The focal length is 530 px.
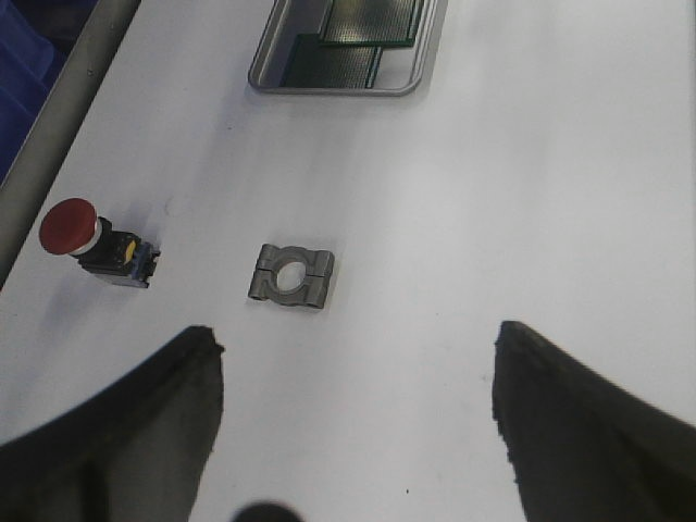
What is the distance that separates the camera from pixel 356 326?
338 mm

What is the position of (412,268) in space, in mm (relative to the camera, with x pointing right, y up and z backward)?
(41, -20, -345)

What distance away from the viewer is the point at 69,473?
0.063m

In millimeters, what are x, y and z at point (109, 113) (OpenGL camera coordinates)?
(-215, 110, -481)

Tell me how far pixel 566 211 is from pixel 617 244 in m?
0.035

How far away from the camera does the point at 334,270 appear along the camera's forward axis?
358 mm

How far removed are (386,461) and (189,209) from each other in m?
0.234

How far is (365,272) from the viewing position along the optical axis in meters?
0.352

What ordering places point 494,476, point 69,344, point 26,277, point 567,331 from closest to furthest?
point 494,476
point 567,331
point 69,344
point 26,277

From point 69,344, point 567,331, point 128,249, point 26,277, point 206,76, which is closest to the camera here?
point 567,331

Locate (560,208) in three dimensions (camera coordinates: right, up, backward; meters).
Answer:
(0.133, 0.018, -0.336)

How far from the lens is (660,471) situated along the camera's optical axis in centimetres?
6.5

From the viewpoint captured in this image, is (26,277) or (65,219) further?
(26,277)

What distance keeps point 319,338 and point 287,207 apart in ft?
0.338

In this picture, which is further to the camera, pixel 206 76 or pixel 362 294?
pixel 206 76

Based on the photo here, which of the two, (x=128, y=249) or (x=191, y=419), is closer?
(x=191, y=419)

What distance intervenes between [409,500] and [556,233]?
177mm

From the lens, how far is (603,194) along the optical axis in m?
0.332

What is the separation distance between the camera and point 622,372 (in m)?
0.289

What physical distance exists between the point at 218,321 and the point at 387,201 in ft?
0.468

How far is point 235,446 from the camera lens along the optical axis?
1.074ft

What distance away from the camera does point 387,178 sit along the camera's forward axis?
14.89 inches

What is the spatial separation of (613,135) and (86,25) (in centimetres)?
45.1
